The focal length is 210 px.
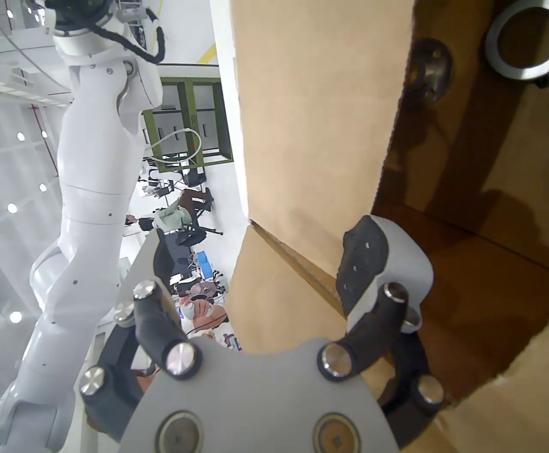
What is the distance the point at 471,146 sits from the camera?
6.00 inches

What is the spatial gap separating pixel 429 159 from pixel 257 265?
192 mm

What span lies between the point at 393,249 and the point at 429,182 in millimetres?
160

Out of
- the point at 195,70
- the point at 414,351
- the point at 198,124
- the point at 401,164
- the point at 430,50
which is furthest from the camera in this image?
the point at 198,124

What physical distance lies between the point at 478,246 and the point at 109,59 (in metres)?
0.412

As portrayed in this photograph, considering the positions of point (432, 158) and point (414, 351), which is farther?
point (432, 158)

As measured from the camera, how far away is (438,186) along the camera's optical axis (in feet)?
0.599

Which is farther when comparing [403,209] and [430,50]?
[403,209]

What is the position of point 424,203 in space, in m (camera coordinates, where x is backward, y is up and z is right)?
(-0.198, 0.016, 0.159)

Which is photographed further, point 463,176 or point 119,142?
point 119,142

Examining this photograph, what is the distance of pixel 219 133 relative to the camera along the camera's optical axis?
68.87 inches

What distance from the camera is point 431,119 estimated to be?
0.563ft

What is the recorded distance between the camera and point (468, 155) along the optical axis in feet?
0.513

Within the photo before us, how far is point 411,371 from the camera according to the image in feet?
0.217

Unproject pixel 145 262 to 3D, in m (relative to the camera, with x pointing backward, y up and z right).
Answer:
(-0.095, -0.020, -0.057)

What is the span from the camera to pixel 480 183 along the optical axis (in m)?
0.155

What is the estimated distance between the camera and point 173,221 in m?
3.068

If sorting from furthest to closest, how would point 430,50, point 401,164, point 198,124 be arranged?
point 198,124
point 401,164
point 430,50

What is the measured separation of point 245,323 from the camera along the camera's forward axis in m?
0.229

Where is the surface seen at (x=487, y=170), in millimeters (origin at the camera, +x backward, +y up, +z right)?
(-148, 40, 175)

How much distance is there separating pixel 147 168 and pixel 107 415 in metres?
3.880

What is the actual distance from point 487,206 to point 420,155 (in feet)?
0.230

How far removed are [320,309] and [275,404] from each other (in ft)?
0.333
